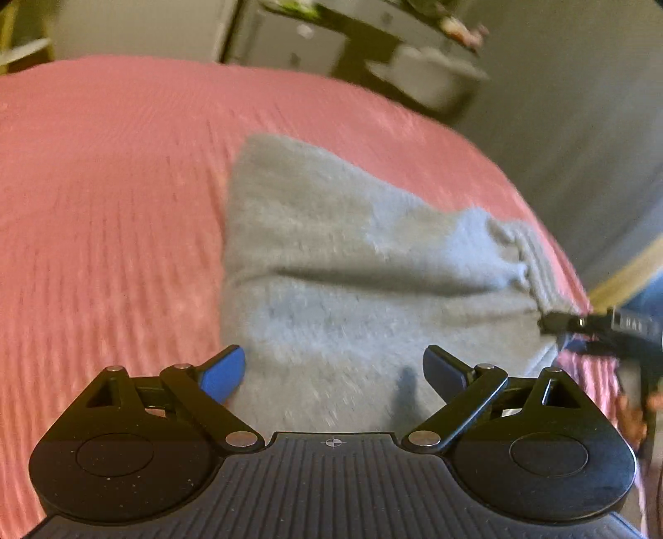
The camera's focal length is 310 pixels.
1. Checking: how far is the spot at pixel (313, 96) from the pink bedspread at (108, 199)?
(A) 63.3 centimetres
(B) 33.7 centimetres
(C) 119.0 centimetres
(B)
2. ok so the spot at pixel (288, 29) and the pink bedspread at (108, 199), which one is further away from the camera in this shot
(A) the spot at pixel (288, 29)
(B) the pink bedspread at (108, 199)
(A)
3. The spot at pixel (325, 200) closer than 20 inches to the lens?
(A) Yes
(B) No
(A)
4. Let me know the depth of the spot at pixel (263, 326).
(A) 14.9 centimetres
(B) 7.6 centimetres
(A)
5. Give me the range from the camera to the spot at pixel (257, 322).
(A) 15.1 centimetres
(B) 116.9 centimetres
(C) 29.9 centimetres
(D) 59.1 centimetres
(A)
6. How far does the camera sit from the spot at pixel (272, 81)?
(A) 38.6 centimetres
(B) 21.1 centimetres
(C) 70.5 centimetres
(A)
